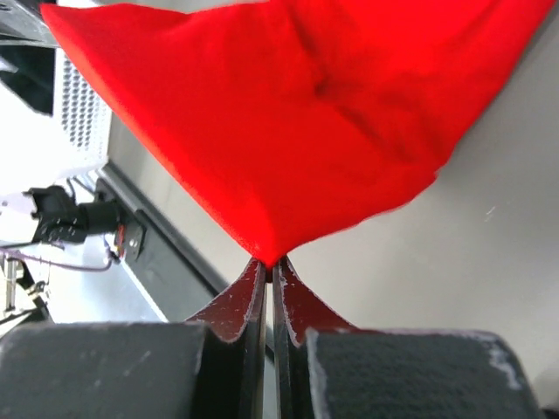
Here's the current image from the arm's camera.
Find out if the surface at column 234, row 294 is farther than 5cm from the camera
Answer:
yep
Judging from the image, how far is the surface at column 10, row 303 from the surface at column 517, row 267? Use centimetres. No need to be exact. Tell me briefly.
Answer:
Roughly 178cm.
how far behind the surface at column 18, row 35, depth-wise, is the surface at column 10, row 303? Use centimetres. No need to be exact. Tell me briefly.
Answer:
Something like 117cm.
